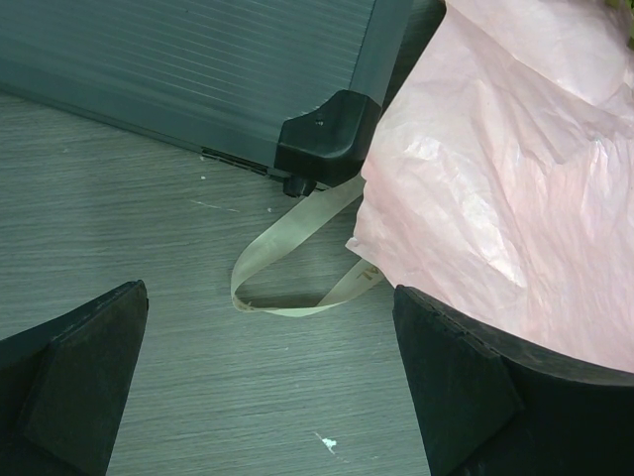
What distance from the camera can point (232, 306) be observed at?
0.324 metres

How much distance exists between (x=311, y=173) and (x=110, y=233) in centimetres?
17.3

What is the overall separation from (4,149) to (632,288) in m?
0.495

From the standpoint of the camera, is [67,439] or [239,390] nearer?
[67,439]

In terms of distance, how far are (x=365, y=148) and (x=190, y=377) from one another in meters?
0.216

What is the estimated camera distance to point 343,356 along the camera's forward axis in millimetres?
336

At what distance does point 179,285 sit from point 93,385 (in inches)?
8.81

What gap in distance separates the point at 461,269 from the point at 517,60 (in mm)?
187

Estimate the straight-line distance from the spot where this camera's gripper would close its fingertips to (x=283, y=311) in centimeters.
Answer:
18.0

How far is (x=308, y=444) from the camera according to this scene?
1.095 feet

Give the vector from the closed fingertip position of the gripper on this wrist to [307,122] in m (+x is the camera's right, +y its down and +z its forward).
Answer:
(0.012, -0.080, 0.081)

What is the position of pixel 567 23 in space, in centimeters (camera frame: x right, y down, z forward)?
(19.1, -16.5, 34.5)

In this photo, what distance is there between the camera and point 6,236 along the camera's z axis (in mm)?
301

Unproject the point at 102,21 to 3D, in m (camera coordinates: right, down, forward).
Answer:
(-0.113, -0.115, 0.215)

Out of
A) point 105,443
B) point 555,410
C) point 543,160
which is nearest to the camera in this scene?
point 555,410

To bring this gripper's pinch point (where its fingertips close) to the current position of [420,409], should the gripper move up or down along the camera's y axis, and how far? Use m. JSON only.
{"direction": "down", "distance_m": 0.031}

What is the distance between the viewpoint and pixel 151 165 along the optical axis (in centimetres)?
31.4

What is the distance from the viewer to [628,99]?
35.1cm

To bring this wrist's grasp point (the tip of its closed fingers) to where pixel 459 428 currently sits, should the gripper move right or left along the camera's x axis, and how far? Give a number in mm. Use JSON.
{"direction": "right", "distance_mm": 50}

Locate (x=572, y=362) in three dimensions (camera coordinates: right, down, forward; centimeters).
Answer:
(4.7, 2.3, 8.3)

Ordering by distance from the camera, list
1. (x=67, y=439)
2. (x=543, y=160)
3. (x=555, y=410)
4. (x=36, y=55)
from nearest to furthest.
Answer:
1. (x=555, y=410)
2. (x=67, y=439)
3. (x=36, y=55)
4. (x=543, y=160)

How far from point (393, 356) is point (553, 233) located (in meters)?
0.145

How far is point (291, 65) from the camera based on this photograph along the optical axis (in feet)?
0.745

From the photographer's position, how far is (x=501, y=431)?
0.083 m

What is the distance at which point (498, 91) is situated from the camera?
0.289 meters

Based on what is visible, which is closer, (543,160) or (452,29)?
(452,29)

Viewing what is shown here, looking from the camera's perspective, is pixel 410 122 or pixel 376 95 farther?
pixel 410 122
